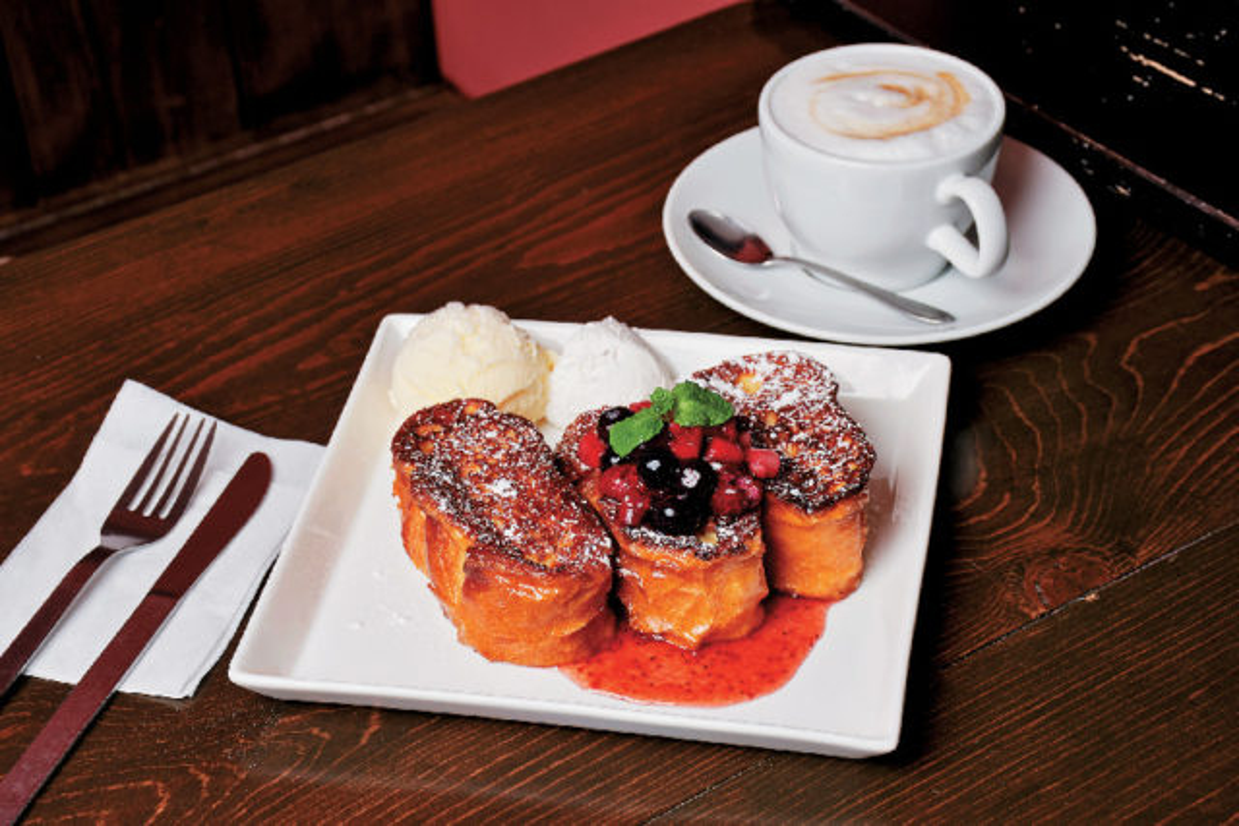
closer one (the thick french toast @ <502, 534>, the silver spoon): thick french toast
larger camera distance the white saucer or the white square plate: white saucer
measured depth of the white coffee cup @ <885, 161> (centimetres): 74.1
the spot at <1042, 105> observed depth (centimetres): 85.6
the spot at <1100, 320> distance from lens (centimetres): 77.1
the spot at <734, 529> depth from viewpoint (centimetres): 63.4
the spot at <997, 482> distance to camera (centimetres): 71.0
